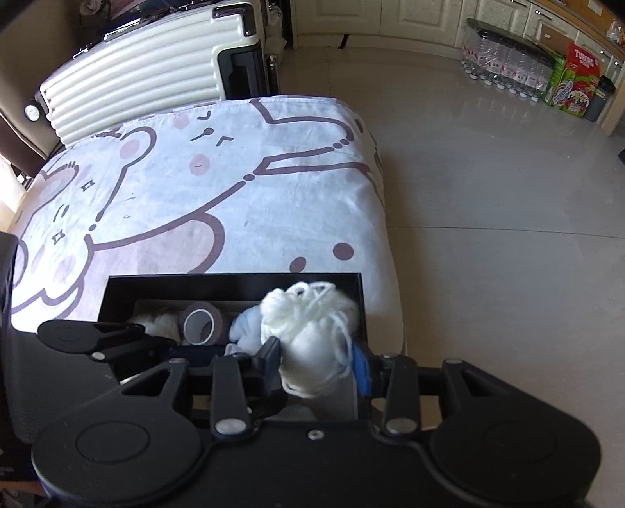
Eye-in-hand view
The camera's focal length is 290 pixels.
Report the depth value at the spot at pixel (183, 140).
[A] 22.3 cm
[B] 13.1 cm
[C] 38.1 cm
[C] 38.1 cm
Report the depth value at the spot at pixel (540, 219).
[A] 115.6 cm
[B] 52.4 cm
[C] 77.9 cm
[B] 52.4 cm
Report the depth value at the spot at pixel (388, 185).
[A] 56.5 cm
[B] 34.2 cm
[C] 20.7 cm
[A] 56.5 cm
